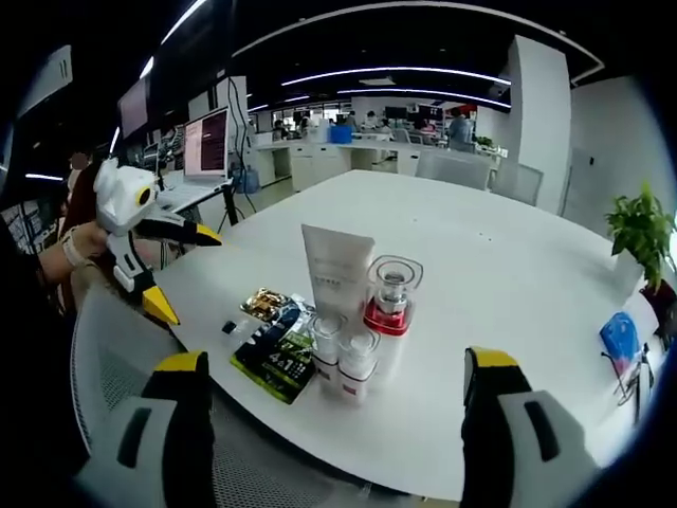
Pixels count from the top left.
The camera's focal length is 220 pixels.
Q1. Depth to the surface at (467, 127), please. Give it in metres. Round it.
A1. About 2.82 metres.

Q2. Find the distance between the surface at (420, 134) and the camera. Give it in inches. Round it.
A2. I'd estimate 129 inches.

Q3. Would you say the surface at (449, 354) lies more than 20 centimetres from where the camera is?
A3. Yes

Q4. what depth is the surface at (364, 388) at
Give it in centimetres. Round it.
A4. It's roughly 18 centimetres from the lens.

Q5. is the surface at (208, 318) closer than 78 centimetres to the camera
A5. Yes

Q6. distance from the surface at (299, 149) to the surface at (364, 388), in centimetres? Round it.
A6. Approximately 313 centimetres.

